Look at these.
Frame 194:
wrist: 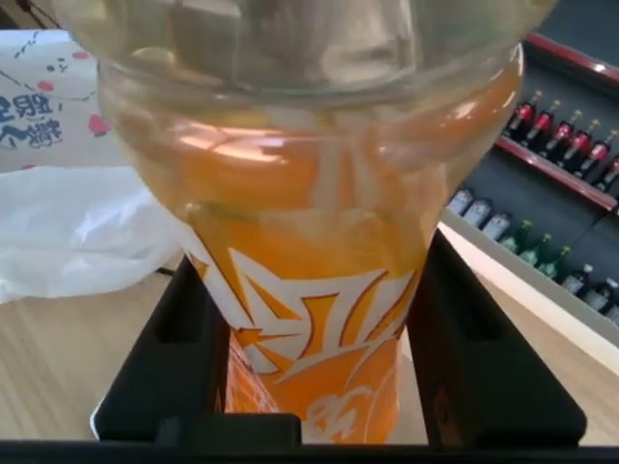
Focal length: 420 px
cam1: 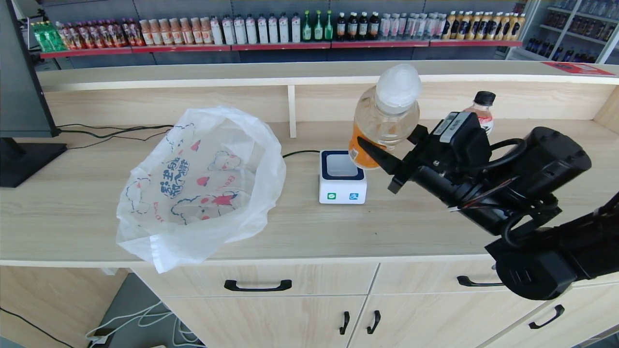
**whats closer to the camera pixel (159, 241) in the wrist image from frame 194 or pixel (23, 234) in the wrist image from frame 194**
Pixel (23, 234) in the wrist image from frame 194.

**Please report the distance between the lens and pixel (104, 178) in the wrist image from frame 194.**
~262mm.

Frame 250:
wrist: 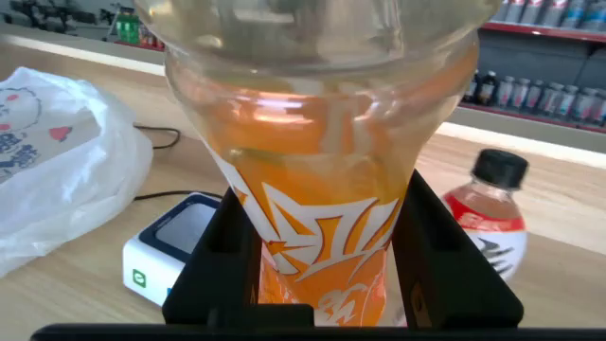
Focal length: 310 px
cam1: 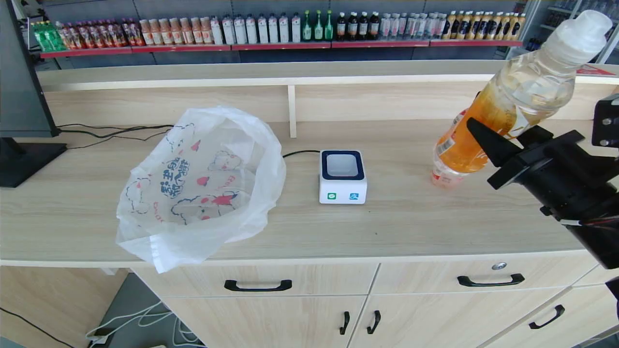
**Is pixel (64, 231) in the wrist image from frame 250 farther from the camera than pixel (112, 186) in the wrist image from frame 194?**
Yes.

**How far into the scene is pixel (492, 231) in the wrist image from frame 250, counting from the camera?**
~207mm.

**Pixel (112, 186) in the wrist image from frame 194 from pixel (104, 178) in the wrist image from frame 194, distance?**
~7mm.

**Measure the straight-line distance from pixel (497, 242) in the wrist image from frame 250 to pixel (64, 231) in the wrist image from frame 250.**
~423mm.

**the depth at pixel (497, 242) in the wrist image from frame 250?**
~207mm.

